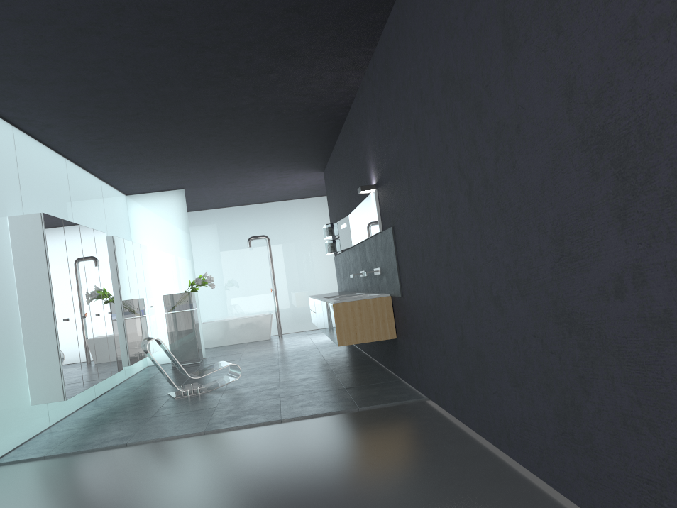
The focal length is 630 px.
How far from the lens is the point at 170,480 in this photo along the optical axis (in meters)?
4.79

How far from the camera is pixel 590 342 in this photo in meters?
2.92

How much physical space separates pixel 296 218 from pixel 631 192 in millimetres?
15767

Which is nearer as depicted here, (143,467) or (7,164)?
(143,467)

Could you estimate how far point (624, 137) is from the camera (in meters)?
2.45

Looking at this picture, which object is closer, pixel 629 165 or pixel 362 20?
pixel 629 165

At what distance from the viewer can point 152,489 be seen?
4.61 metres

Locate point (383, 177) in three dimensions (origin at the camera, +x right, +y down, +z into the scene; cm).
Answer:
(53, -89, 738)

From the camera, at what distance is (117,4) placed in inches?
203

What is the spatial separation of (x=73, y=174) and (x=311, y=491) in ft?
25.7

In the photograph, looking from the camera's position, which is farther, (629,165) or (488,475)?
(488,475)

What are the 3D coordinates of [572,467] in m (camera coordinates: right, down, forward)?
(1.22, 1.12, 3.26)

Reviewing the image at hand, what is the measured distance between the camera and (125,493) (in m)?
4.61

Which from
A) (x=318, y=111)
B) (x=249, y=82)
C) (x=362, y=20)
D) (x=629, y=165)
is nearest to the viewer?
(x=629, y=165)

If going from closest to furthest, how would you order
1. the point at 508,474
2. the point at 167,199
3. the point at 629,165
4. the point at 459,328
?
1. the point at 629,165
2. the point at 508,474
3. the point at 459,328
4. the point at 167,199

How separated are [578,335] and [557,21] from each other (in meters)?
1.46

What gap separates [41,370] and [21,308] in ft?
2.50

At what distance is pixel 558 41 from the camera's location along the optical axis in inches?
113

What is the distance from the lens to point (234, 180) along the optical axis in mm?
13824

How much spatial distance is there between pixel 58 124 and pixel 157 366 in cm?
351

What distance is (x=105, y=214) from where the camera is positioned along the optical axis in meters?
11.8

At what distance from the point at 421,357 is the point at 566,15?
434cm

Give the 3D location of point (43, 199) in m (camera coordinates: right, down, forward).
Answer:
(-4.03, -0.75, 8.64)
